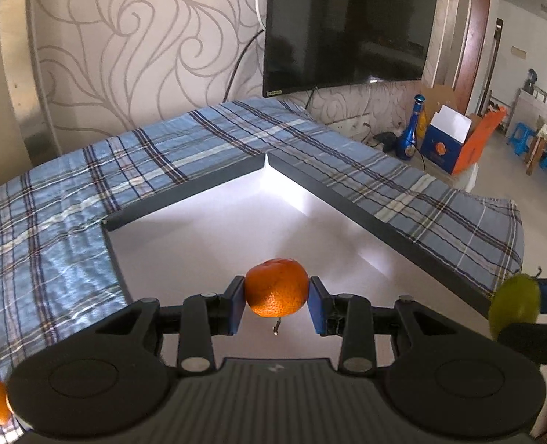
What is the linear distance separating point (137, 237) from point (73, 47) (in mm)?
411

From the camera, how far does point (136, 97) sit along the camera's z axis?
462mm

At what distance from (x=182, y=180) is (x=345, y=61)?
63.2 centimetres

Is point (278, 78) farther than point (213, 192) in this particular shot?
Yes

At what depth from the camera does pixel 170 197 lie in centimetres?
22.9

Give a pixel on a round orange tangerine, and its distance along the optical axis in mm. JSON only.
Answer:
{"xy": [277, 292], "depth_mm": 135}

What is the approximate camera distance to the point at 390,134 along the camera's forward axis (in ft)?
3.828

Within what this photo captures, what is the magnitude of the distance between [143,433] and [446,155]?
4.561 ft

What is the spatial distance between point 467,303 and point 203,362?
0.187m

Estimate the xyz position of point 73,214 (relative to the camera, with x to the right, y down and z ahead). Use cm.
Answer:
(-22.6, -0.8, 25.1)

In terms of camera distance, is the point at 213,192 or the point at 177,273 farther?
the point at 213,192

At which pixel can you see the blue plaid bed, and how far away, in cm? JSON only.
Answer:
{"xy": [58, 216], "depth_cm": 24.6}

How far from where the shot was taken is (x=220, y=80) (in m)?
0.563

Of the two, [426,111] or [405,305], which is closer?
[405,305]

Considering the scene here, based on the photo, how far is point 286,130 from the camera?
401mm

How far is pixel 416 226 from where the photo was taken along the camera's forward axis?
25.2 centimetres

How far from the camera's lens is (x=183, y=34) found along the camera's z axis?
44.0 centimetres

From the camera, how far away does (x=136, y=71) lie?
0.428m

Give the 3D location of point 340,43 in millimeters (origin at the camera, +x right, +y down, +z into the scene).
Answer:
(181, -482, 615)
